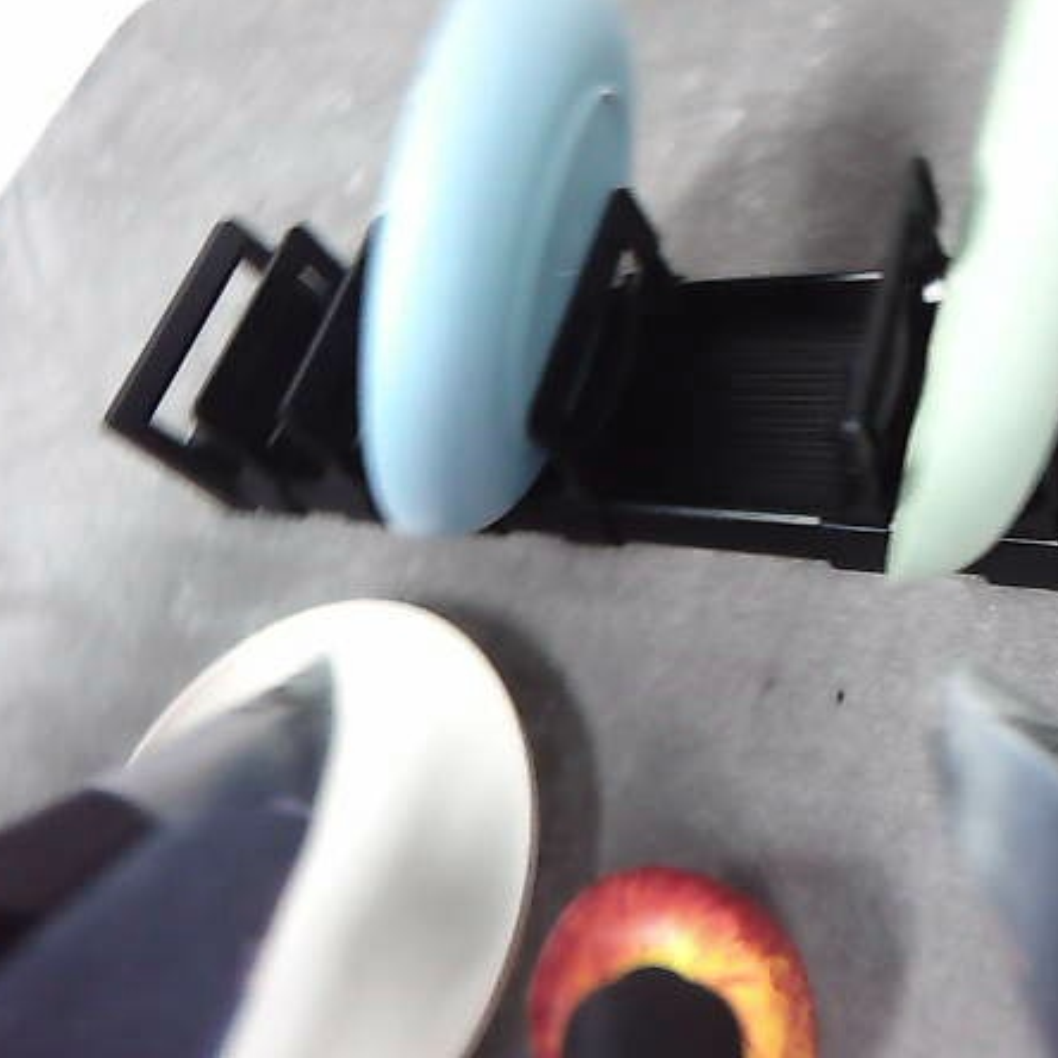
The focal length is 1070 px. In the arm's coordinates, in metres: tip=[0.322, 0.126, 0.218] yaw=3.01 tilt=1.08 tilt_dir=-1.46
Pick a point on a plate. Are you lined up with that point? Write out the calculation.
Plate: at (389, 799)
Going straight down, the gripper lands at: (938, 1025)
Offset right in the image ≈ -0.181 m
Offset up in the image ≈ 0.085 m
Image right, in the arm's axes = (cos(yaw), sin(yaw)) = (cos(3.01), sin(3.01)) = (-0.991, 0.131)
Image up, in the arm's axes = (-sin(yaw), cos(yaw)) = (-0.131, -0.991)
Move = offset right × image right + offset up × image up = -0.181 × (-0.991, 0.131) + 0.085 × (-0.131, -0.991) = (0.168, -0.108) m
New position = tip + move = (0.322, 0.126) + (0.168, -0.108) = (0.490, 0.018) m
Distance to move = √(0.168² + (-0.108)²) = 0.200 m
Lined up (within 0.02 m)? 0.200 ≥ 0.02, so no
